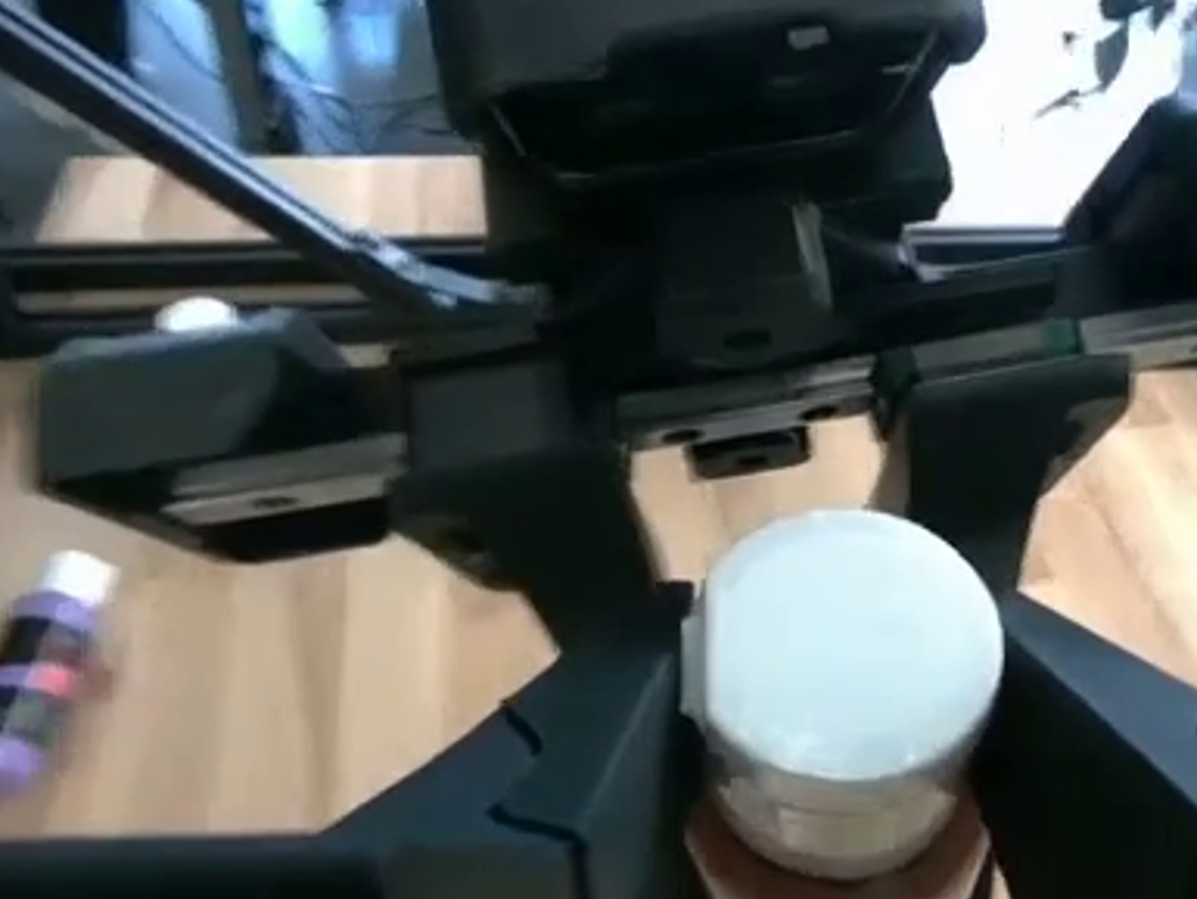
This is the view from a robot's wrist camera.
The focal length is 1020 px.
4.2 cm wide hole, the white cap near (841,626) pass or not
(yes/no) yes
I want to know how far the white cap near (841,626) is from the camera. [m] 0.088 m
